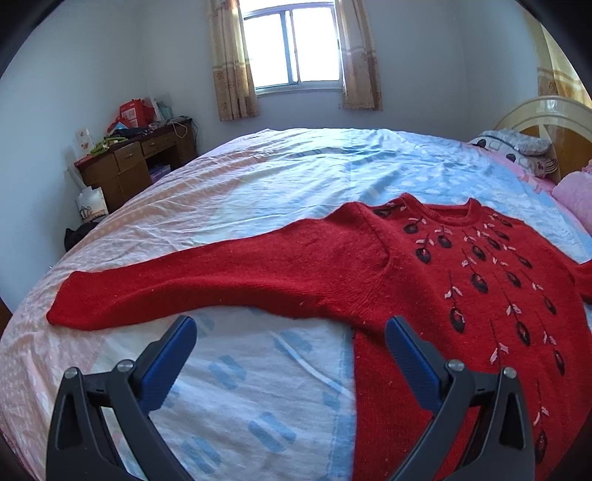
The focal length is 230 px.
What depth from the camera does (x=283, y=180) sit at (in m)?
0.456

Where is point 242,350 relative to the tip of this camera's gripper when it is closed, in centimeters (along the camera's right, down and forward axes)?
(-3.6, 4.2, 3.4)

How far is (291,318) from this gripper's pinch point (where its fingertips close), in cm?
6.0

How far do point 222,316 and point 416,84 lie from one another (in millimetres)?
2302

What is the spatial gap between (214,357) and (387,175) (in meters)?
0.456

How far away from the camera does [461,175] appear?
0.434 meters

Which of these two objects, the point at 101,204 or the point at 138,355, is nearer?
the point at 138,355

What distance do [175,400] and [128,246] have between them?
0.879ft

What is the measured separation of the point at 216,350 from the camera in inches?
6.48

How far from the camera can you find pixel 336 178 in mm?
430

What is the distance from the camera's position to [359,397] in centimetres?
12.1

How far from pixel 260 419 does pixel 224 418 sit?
26mm

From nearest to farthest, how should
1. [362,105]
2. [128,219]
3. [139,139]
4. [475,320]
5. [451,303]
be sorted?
[475,320]
[451,303]
[128,219]
[139,139]
[362,105]

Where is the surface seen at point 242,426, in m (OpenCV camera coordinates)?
(-0.031, 0.115, 0.115)

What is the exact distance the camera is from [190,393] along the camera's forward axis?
5.19 inches

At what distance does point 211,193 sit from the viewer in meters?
0.424

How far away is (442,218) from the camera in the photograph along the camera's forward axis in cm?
28.2

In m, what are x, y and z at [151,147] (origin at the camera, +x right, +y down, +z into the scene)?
(-1.144, -0.872, 1.484)

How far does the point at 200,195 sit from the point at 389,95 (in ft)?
6.529

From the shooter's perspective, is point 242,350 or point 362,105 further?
point 362,105

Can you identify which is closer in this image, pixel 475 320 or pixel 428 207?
pixel 475 320

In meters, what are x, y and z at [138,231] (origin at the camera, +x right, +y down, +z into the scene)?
(-0.261, -0.037, 0.330)

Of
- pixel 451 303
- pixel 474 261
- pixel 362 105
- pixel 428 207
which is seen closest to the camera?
pixel 451 303

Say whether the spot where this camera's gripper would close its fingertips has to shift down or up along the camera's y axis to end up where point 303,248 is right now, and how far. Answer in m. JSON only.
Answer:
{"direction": "up", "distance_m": 0.040}

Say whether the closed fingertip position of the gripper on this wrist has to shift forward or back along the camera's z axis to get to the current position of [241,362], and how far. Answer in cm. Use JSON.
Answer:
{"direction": "forward", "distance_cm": 2.5}

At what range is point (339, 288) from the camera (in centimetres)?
19.9

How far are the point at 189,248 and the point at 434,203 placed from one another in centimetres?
39.9
